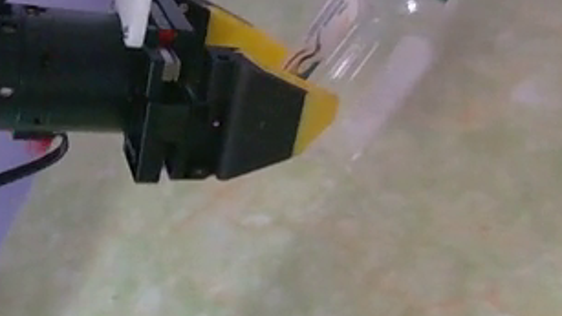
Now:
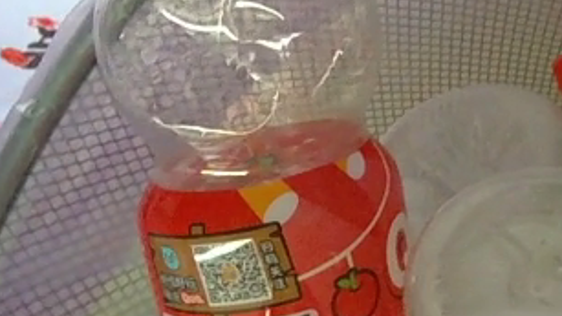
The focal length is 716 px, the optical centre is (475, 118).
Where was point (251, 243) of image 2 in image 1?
out of view
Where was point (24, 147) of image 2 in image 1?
out of view
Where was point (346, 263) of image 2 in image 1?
out of view
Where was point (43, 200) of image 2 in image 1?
out of view
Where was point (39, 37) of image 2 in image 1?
out of view
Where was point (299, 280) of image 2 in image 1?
out of view
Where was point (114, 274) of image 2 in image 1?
out of view
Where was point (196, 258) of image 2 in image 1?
out of view
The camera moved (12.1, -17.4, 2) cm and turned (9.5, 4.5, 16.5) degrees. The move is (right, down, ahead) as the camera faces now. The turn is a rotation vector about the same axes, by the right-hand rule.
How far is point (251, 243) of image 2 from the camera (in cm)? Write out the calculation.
Same point in image 1: out of view, so can't triangulate
Estimated depth ≈ 14.7 cm
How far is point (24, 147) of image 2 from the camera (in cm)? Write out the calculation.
Same point in image 1: out of view, so can't triangulate
Estimated depth ≈ 17.3 cm
